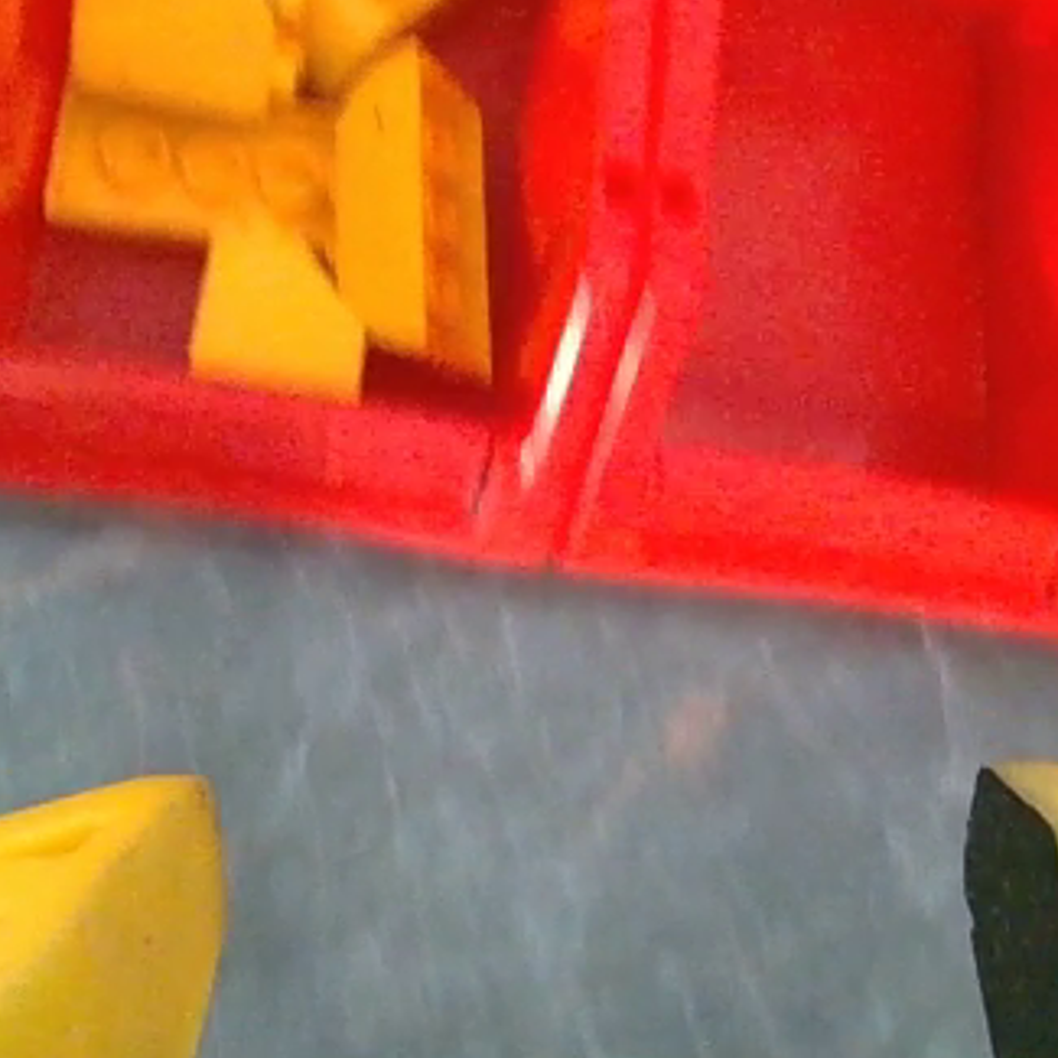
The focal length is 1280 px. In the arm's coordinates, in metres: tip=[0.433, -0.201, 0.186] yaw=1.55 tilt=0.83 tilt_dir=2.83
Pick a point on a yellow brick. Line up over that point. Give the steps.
Yellow brick: at (177, 1)
Where the gripper would land: (338, 817)
Offset right in the image: about -0.044 m
Offset up in the image: about 0.152 m
Image right, in the arm's axes = (cos(yaw), sin(yaw)) = (cos(1.55), sin(1.55)) = (0.021, 1.000)
Image up, in the arm's axes = (-sin(yaw), cos(yaw)) = (-1.000, 0.021)
Move = offset right * image right + offset up * image up = -0.044 * (0.021, 1.000) + 0.152 * (-1.000, 0.021) = (-0.153, -0.041) m
Goal = tip + move = (0.433, -0.201) + (-0.153, -0.041) = (0.280, -0.242) m
Length of the move = sqrt((-0.153)^2 + (-0.041)^2) = 0.158 m
Lined up before moving (within 0.02 m)? 0.158 >= 0.02, so no
